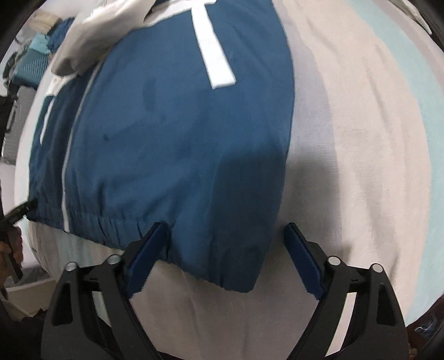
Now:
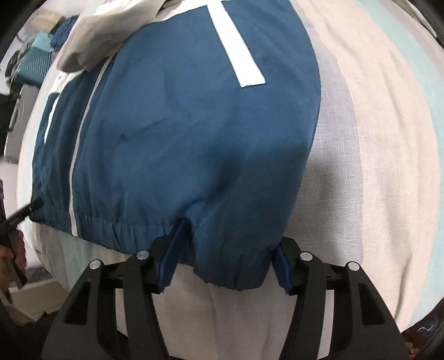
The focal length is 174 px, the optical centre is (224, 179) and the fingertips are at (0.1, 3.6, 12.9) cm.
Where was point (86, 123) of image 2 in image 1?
[77, 125]
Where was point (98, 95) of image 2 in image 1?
[88, 98]
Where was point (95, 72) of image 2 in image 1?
[86, 76]
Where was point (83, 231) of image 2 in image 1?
[74, 226]
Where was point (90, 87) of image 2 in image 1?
[82, 91]
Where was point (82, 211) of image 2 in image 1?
[72, 206]
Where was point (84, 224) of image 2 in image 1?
[74, 219]
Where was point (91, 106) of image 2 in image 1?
[82, 109]
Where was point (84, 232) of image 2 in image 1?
[75, 227]
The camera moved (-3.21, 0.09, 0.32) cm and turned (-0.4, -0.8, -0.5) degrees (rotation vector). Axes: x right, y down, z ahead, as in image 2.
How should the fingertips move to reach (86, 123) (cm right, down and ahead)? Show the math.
In image 1: (77, 125)
Lens distortion: too large to triangulate
Depth ≈ 14.2 cm
Right of the camera ≈ -15.7 cm
Down from the camera ≈ -6.3 cm
From the fingertips = (right, down, depth) - fingertips = (-15.7, -6.3, 14.2) - (0.1, 3.6, 12.9) = (-15.8, -9.9, 1.3) cm
Between the fingers? no
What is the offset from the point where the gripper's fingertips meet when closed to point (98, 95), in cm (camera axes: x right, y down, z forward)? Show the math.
In image 1: (88, 98)
Lens distortion: too large to triangulate
Depth ≈ 13.8 cm
Right of the camera ≈ -14.1 cm
Down from the camera ≈ -9.4 cm
From the fingertips = (right, down, depth) - fingertips = (-14.1, -9.4, 13.8) - (0.1, 3.6, 12.9) = (-14.2, -13.0, 0.9) cm
Between the fingers? no
